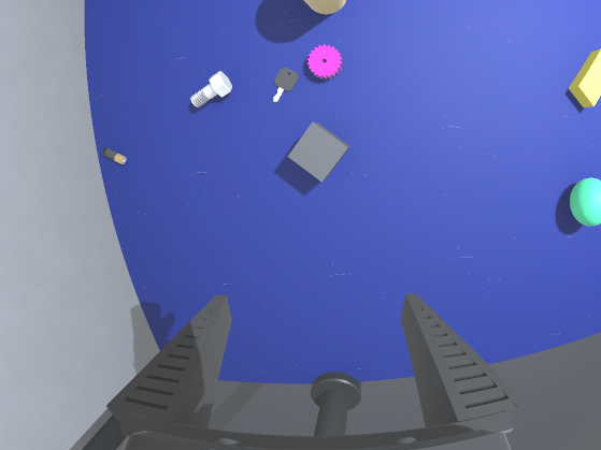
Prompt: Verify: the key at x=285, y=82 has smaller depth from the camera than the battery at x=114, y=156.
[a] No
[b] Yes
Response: b

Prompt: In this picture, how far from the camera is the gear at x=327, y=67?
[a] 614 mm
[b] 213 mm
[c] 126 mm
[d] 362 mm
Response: d

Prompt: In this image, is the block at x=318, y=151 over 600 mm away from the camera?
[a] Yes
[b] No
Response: b

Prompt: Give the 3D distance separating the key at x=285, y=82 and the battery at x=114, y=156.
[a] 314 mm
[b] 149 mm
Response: a

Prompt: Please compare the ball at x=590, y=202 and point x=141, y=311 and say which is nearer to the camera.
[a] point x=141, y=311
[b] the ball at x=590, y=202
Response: b

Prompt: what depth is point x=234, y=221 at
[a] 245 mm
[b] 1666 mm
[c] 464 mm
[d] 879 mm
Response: c

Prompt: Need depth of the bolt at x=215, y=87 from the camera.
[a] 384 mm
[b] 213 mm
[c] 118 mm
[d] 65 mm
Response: a

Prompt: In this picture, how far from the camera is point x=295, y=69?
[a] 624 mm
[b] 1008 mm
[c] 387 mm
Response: c

